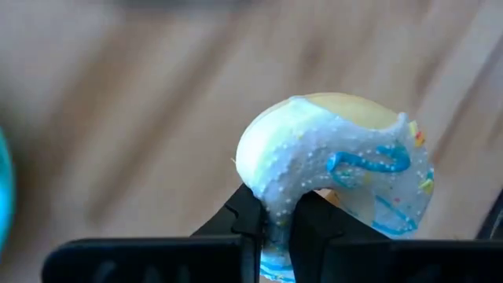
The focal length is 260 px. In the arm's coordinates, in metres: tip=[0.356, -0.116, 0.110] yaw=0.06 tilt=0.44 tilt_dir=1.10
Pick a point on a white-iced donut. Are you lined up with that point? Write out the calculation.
White-iced donut: at (334, 160)
Going straight down, the gripper lands at: (236, 170)
Offset right in the image ≈ 0.007 m
Offset up in the image ≈ 0.014 m
Image right, in the arm's axes = (cos(yaw), sin(yaw)) = (cos(0.06), sin(0.06)) = (0.998, 0.060)
Image up, in the arm's axes = (-sin(yaw), cos(yaw)) = (-0.060, 0.998)
Move = offset right × image right + offset up × image up = 0.007 × (0.998, 0.060) + 0.014 × (-0.060, 0.998) = (0.006, 0.014) m
New position = tip + move = (0.356, -0.116) + (0.006, 0.014) = (0.362, -0.102) m
Length of the move = √(0.006² + 0.014²) = 0.015 m
Lined up (within 0.02 m)? 0.015 < 0.02, so yes
